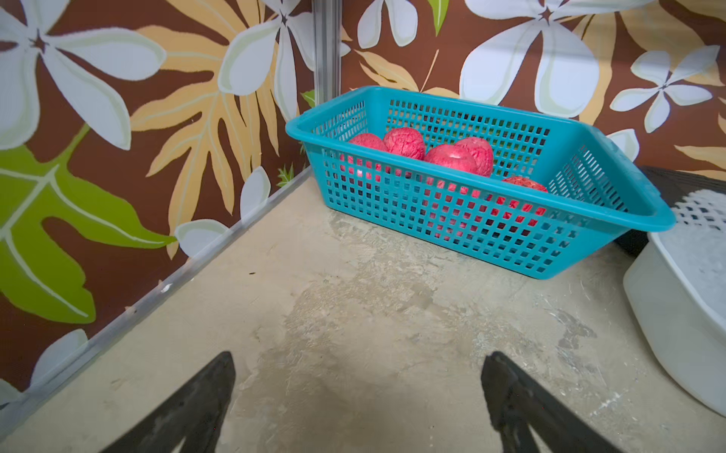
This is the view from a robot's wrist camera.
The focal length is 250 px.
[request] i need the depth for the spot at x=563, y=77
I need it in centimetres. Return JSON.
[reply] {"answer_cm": 36.5}
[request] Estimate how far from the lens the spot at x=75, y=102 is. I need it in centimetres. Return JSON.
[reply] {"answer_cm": 18.6}
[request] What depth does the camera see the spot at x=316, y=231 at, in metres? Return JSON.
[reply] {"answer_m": 0.311}
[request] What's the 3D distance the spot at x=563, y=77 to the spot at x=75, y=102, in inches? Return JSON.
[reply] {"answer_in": 21.4}
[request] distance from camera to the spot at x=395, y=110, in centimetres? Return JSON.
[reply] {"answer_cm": 44.7}
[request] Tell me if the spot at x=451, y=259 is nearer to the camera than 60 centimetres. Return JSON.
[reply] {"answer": true}
